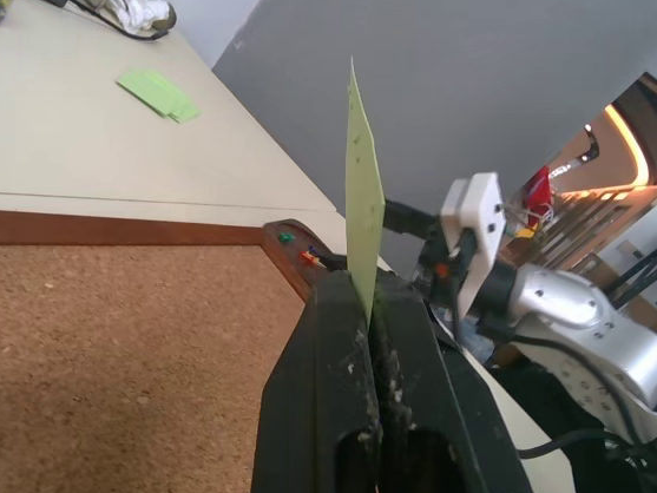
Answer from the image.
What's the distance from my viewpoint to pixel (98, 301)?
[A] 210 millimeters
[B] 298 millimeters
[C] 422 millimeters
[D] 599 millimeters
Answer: [A] 210 millimeters
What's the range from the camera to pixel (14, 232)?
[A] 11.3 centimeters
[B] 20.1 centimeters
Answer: [B] 20.1 centimeters
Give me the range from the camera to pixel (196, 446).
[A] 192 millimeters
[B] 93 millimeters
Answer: [A] 192 millimeters
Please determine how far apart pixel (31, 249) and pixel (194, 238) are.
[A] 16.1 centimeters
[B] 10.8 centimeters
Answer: [B] 10.8 centimeters
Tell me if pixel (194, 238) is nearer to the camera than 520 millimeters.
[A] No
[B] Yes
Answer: [B] Yes
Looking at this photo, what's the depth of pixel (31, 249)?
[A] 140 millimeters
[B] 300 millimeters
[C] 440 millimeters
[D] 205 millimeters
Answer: [D] 205 millimeters
